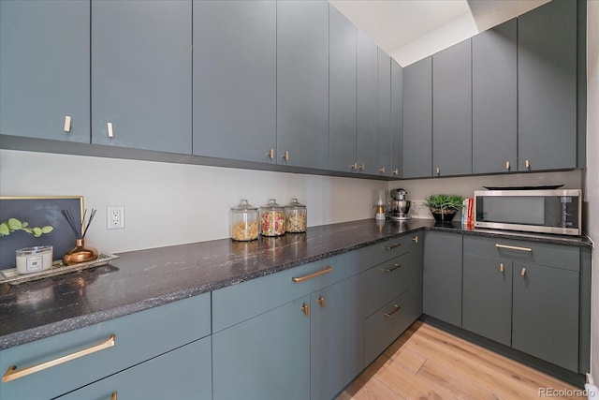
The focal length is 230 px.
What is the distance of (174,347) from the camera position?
0.72 meters

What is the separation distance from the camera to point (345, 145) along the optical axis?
72.3 inches

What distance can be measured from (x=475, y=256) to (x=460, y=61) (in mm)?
1766

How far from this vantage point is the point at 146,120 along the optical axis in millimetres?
938

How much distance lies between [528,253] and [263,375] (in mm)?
1890

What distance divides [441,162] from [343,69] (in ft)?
4.38

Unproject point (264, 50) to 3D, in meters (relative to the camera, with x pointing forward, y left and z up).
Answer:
(1.30, 0.20, 0.84)

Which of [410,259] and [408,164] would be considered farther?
[408,164]

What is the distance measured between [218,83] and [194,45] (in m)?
0.18

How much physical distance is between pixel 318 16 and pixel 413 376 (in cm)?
248

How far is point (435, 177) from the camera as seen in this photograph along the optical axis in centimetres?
247

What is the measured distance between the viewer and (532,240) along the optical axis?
5.21 ft

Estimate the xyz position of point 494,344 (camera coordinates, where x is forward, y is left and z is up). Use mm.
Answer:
(1800, -1507, -1113)

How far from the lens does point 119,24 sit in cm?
87

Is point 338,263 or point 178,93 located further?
point 338,263

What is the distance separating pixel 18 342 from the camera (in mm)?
501

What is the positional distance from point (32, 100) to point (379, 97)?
2.26 m

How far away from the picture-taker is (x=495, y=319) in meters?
1.76

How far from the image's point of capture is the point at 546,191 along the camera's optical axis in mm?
1688

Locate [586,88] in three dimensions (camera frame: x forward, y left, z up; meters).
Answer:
(1.60, -1.96, 0.76)

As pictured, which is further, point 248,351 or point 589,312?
point 589,312

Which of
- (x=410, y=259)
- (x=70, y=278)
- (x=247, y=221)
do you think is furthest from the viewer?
(x=410, y=259)

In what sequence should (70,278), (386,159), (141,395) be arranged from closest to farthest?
(141,395)
(70,278)
(386,159)
